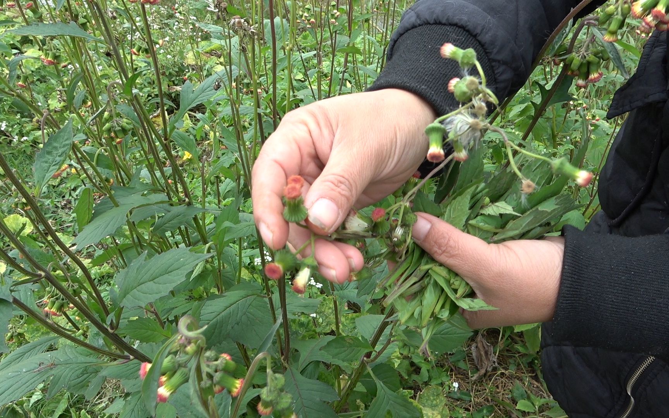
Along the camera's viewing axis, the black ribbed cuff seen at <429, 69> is 0.269m out.
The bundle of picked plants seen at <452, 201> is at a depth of 0.250m.
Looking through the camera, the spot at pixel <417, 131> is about 0.257m away.
